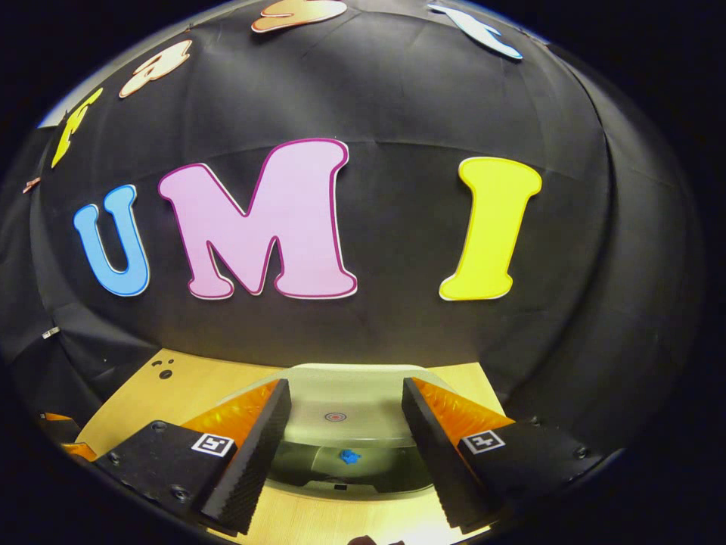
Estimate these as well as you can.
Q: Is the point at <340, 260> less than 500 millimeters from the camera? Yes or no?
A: yes
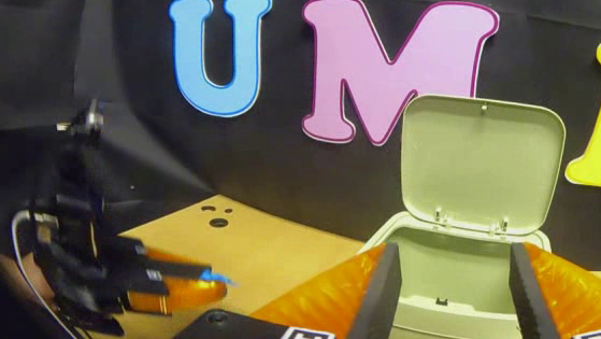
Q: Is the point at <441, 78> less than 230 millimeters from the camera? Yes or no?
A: no
